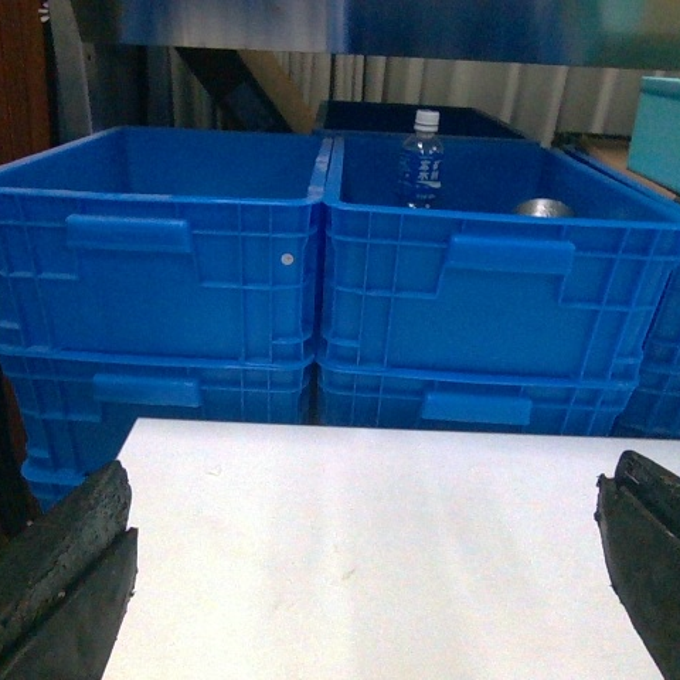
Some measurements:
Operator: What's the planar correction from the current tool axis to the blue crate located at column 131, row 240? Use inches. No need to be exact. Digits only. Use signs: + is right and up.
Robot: [-6, -4]
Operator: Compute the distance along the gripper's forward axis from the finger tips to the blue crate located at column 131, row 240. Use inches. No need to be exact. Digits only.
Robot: 15
